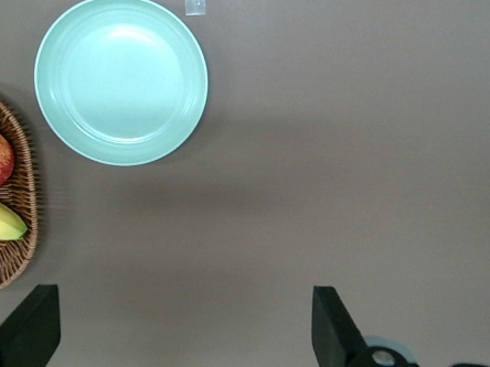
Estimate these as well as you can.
Query: Which direction should the gripper move sideways to give the plate at (120, 76) a wide berth?
Result: right
Query: Moving the gripper 20 cm ahead, are its fingertips carried past the plate at (120, 76)? (Y/N)
Result: N
Query: Should the gripper go up or down in the frame to approach the plate at (120, 76)?
Result: up
